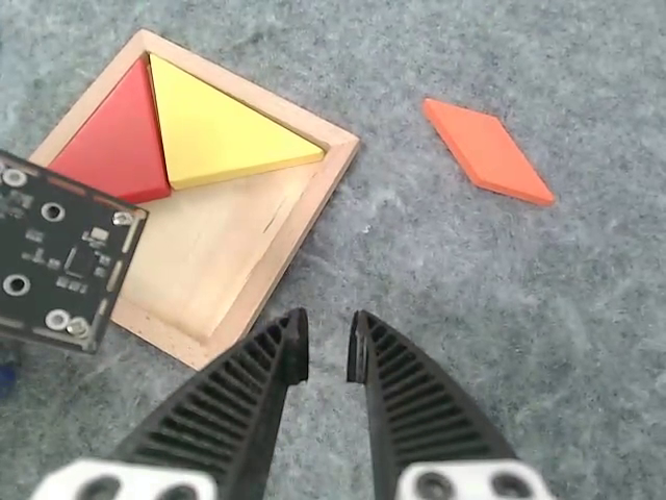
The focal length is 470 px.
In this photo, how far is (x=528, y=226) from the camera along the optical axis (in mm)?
216

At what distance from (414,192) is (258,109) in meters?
0.082

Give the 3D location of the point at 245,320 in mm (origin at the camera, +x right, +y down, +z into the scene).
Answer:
(-34, 31, 192)

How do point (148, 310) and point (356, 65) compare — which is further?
point (356, 65)

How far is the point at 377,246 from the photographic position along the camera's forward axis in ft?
0.691

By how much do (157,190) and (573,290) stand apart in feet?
0.615

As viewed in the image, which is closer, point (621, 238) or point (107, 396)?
point (107, 396)

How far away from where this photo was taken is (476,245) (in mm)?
213

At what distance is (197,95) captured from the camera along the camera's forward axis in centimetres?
22.1

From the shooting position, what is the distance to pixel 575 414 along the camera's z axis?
19.2 cm

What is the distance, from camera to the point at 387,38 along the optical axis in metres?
0.246

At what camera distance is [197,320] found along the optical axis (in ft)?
0.644

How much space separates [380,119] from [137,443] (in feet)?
0.611

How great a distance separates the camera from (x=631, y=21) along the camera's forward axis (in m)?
0.255

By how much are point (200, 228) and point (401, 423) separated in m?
0.144

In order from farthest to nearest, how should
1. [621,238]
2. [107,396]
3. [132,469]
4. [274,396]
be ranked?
[621,238] → [107,396] → [274,396] → [132,469]

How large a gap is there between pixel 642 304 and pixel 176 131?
220 millimetres

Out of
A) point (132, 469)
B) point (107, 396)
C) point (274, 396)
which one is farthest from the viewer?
point (107, 396)

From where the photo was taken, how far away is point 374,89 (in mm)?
236

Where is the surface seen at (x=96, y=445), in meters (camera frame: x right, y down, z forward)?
(-0.090, 0.077, 0.183)

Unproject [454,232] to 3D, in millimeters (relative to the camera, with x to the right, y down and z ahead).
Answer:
(57, -6, 214)

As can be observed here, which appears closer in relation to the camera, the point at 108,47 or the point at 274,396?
the point at 274,396
